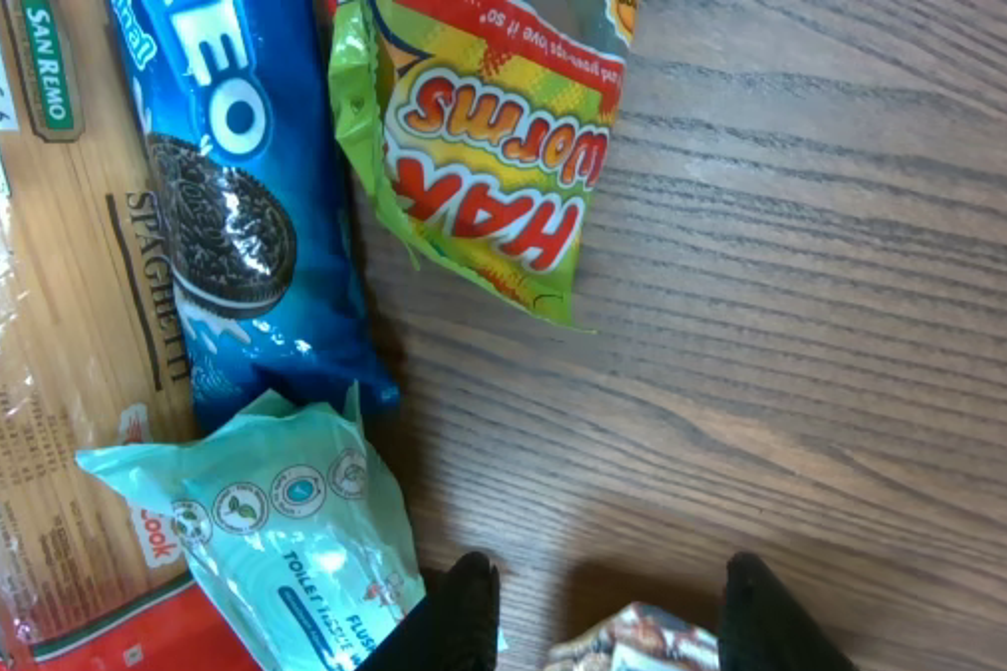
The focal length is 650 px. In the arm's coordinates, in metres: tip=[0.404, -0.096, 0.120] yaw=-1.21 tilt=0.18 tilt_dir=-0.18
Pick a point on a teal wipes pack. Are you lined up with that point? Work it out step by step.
Teal wipes pack: at (277, 498)
Going straight down, the gripper lands at: (563, 348)
Offset right in the picture: about -0.080 m
Offset up in the picture: about -0.027 m
Picture right, in the arm's axes = (cos(yaw), sin(yaw)) = (cos(-1.21), sin(-1.21)) = (0.353, -0.936)
Picture up, in the arm's axes = (-sin(yaw), cos(yaw)) = (0.936, 0.353)
Move = offset right * picture right + offset up * picture up = -0.080 * (0.353, -0.936) + (-0.027) * (0.936, 0.353) = (-0.054, 0.065) m
Goal = tip + move = (0.404, -0.096) + (-0.054, 0.065) = (0.350, -0.031) m
Distance to move = sqrt((-0.054)^2 + 0.065^2) = 0.085 m
Lined up (within 0.02 m)? 0.085 >= 0.02, so no
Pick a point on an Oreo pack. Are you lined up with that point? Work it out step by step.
Oreo pack: at (221, 56)
Going straight down, the gripper lands at: (563, 348)
Offset right in the picture: about -0.082 m
Offset up in the picture: about 0.084 m
Picture right, in the arm's axes = (cos(yaw), sin(yaw)) = (cos(-1.21), sin(-1.21)) = (0.353, -0.936)
Picture up, in the arm's axes = (-sin(yaw), cos(yaw)) = (0.936, 0.353)
Move = offset right * picture right + offset up * picture up = -0.082 * (0.353, -0.936) + 0.084 * (0.936, 0.353) = (0.050, 0.106) m
Goal = tip + move = (0.404, -0.096) + (0.050, 0.106) = (0.454, 0.010) m
Distance to move = sqrt(0.050^2 + 0.106^2) = 0.117 m
Lined up (within 0.02 m)? 0.117 >= 0.02, so no
